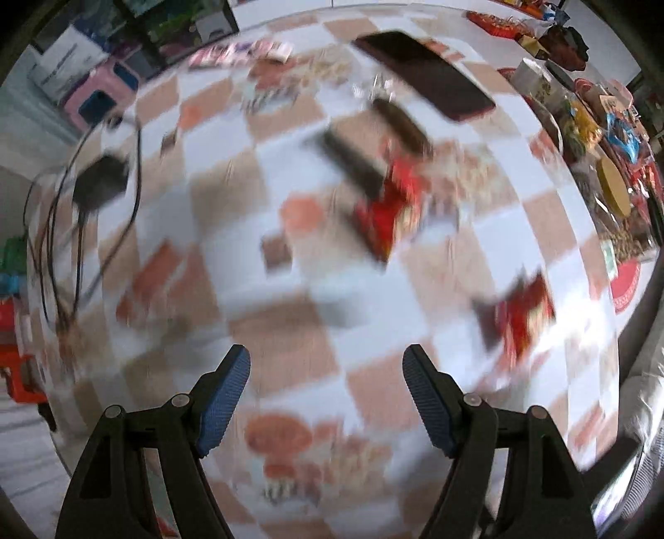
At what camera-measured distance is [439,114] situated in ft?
0.595

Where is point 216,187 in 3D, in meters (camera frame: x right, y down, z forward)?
(-0.090, -0.079, 0.187)

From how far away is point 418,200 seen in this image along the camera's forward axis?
175 mm

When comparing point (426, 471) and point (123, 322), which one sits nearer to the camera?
point (426, 471)

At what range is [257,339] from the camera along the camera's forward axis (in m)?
0.174

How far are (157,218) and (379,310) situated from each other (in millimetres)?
205

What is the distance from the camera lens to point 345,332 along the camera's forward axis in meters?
0.171

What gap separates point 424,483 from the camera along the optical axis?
15.4 cm

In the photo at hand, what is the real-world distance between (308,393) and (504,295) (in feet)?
0.551

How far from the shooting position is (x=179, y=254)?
0.184 m

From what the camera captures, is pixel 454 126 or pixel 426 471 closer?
pixel 426 471

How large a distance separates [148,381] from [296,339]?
5.86 inches

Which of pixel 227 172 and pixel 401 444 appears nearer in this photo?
pixel 401 444

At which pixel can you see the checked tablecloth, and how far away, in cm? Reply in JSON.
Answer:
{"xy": [285, 357], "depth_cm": 17.2}

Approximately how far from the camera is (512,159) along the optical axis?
0.570ft

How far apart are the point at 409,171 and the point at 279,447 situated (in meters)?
0.237

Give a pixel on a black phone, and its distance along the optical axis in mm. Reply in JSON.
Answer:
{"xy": [423, 91], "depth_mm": 185}

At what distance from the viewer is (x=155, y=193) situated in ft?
0.631

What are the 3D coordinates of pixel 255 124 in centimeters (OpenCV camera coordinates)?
(-6.3, -14.3, 19.1)
